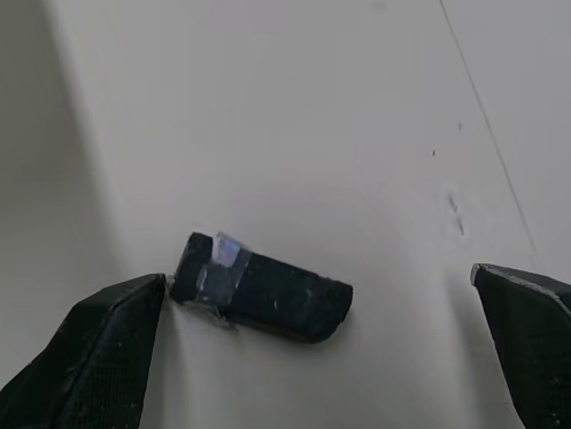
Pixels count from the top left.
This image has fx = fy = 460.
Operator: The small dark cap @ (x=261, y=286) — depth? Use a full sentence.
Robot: The range from the camera to the small dark cap @ (x=261, y=286) is 9.2 cm.
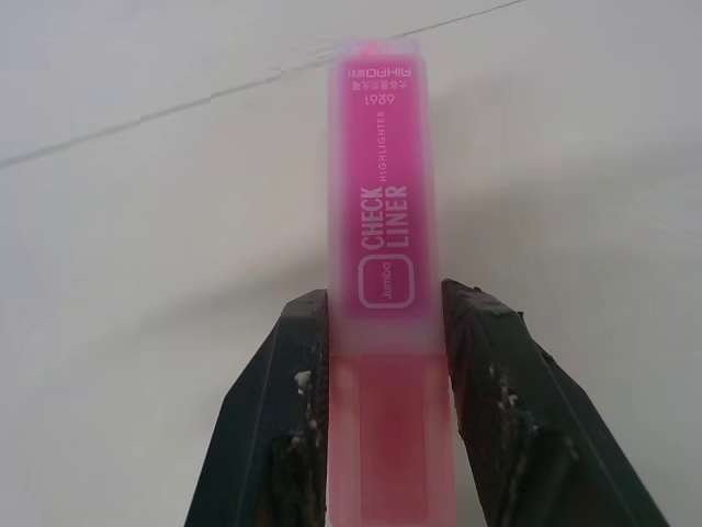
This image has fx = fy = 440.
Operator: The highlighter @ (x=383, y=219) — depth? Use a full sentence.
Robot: The range from the camera to the highlighter @ (x=383, y=219) is 9.8 cm.
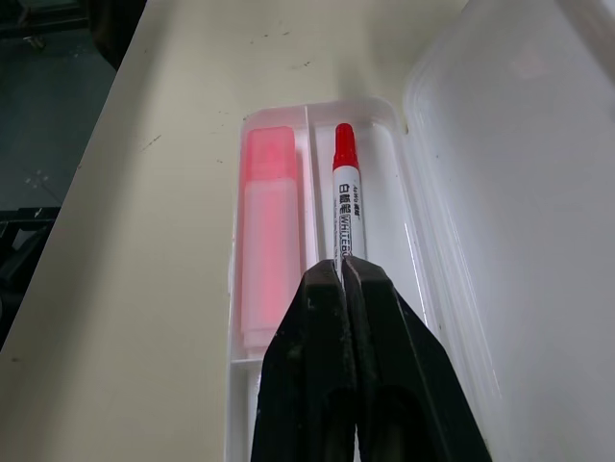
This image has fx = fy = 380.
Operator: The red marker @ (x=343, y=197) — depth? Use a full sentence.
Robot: The range from the camera to the red marker @ (x=343, y=197) is 17.6 cm.
